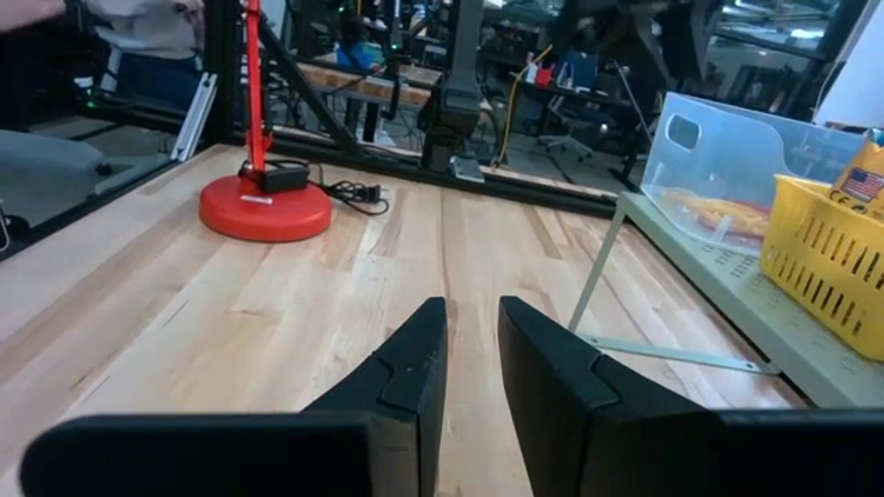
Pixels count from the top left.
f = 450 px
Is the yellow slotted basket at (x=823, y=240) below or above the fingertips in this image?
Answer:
In the image, the yellow slotted basket at (x=823, y=240) is above the fingertips.
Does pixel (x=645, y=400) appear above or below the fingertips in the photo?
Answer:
In the photo, pixel (x=645, y=400) is below the fingertips.
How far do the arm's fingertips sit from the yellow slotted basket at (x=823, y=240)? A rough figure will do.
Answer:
It's 0.23m.
